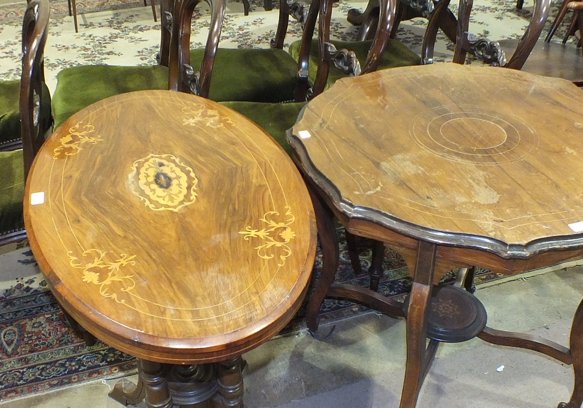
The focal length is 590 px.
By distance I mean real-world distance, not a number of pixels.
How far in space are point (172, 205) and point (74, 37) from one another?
3.13m

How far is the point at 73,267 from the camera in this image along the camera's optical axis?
1009 mm

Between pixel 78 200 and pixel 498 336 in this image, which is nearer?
pixel 78 200

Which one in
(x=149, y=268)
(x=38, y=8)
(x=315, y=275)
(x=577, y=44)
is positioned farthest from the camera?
(x=577, y=44)

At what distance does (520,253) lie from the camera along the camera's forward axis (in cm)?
104

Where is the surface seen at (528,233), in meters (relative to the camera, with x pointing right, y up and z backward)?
(0.43, -0.06, -1.08)

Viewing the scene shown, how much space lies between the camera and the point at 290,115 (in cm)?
202

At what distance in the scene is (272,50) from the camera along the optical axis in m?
2.43

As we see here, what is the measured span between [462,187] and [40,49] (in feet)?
3.42

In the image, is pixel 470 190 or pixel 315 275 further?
pixel 315 275

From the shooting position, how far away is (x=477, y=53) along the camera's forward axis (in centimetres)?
186

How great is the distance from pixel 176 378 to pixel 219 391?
0.10m

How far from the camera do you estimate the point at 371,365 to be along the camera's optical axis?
1717 mm

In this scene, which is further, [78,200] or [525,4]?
[525,4]

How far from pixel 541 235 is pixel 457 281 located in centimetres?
102

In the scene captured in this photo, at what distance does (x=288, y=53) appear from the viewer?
2.55 m

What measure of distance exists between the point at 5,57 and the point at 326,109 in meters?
2.89

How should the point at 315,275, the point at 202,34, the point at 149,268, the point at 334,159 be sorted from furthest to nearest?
the point at 202,34
the point at 315,275
the point at 334,159
the point at 149,268

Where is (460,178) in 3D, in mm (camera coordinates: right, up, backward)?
(349, 52, -1232)

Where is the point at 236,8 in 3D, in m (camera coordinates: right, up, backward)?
(-0.41, 1.43, -4.39)

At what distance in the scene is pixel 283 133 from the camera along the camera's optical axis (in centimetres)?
190

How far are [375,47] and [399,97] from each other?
1.07 ft

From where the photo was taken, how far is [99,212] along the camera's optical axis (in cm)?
115
